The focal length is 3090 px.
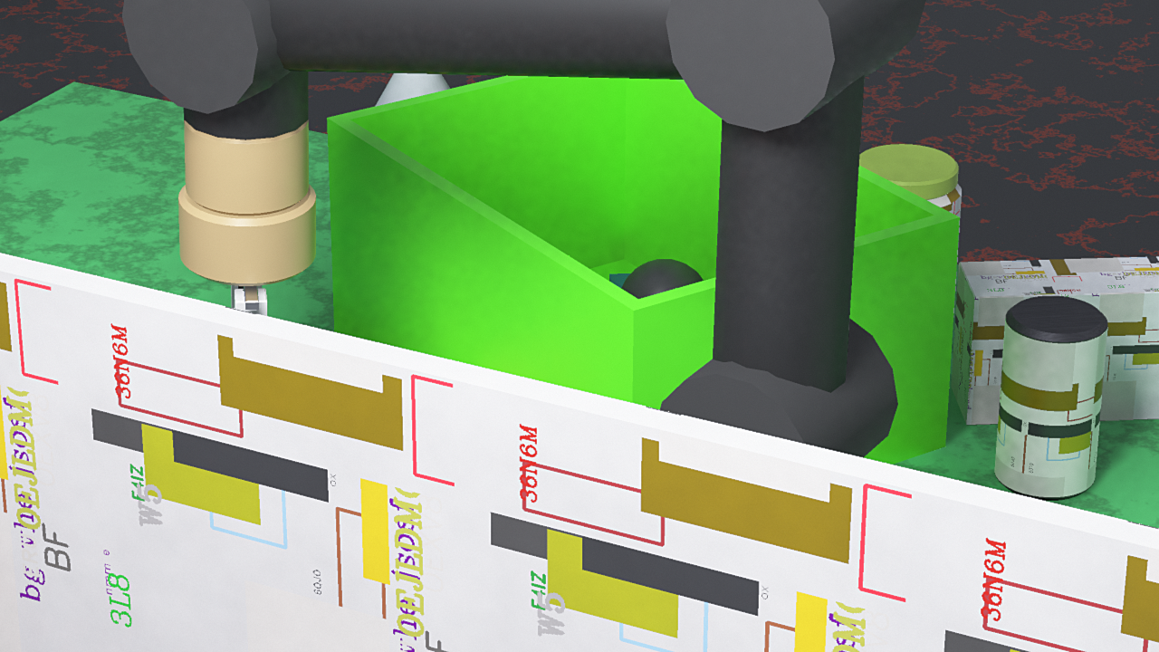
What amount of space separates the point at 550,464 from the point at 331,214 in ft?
2.023

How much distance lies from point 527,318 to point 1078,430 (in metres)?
0.366

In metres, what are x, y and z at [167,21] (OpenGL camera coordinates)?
(-0.240, 0.177, -1.797)

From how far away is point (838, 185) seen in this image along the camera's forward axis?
5.408 feet

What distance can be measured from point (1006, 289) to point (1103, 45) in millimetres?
2561

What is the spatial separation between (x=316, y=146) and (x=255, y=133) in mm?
749

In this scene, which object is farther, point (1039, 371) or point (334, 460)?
point (1039, 371)

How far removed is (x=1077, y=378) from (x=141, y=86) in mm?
2632

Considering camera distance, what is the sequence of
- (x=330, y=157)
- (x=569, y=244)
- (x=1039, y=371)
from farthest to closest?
(x=569, y=244) > (x=330, y=157) > (x=1039, y=371)

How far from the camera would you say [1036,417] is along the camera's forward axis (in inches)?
78.91

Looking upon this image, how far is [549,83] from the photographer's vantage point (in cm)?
226.6

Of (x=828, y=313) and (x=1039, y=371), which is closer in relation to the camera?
(x=828, y=313)

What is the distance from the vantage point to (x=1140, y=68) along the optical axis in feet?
14.757

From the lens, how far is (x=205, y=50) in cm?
179.0

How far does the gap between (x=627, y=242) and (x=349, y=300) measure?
0.249 metres

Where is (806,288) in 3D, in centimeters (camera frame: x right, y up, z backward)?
(12.2, 2.0, -166.7)

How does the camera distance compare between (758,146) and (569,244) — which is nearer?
(758,146)

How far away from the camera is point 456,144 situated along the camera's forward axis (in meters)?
2.239

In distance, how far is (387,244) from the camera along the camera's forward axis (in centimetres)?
214.9

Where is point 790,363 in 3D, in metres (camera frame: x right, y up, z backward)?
(0.115, -0.020, -1.686)

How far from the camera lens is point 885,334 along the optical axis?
202.8 centimetres

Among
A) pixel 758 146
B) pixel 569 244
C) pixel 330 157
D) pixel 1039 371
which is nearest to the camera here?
pixel 758 146

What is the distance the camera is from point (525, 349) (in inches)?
79.59
